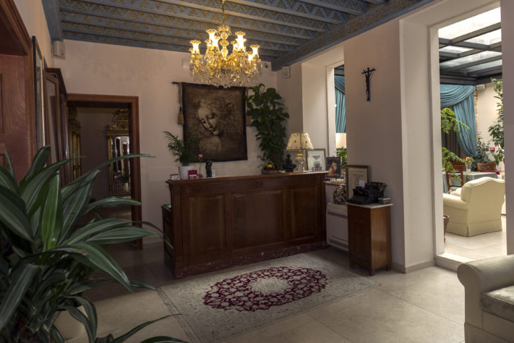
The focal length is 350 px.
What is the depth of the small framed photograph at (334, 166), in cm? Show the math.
Opposite edges: (334, 156), (334, 178)
Real size ≈ 34.4 cm
Apparent size = 178 - 156 = 22 px
Distance from the camera = focal length × real size / apparent size = 350 × 34.4 / 22 = 547.3 cm
